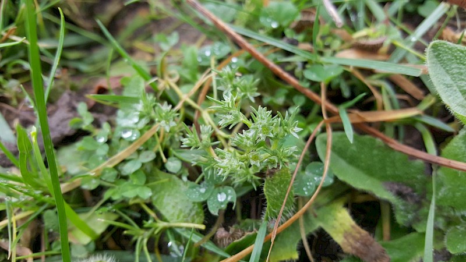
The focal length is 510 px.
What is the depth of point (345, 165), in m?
0.126
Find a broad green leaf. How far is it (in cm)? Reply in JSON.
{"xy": [377, 172], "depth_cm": 12.5}
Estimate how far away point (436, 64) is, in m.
0.116
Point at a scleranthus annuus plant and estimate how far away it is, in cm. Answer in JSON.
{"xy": [247, 141], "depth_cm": 10.7}
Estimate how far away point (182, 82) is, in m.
0.144
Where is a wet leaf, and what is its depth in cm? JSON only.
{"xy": [173, 198], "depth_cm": 12.6}
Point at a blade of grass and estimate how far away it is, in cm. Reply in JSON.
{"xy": [332, 60], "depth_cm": 13.5}
